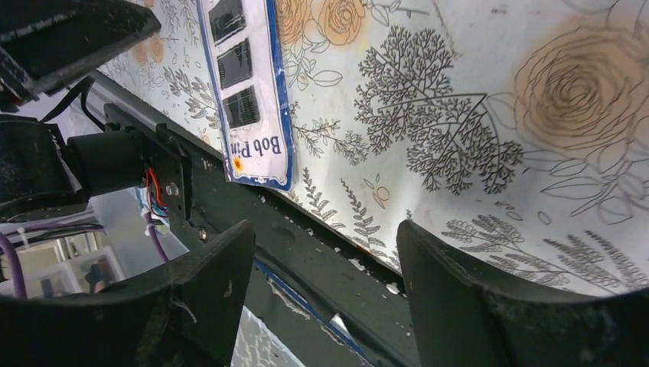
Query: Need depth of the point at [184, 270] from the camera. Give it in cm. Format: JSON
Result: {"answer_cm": 8.8}
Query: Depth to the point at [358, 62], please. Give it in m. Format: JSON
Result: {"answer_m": 0.160}
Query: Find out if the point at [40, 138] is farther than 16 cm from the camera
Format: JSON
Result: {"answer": true}
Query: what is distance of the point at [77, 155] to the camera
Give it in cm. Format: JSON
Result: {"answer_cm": 30.9}
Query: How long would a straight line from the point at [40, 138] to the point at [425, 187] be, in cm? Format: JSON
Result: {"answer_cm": 32.1}
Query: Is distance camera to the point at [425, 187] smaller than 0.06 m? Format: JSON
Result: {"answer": false}
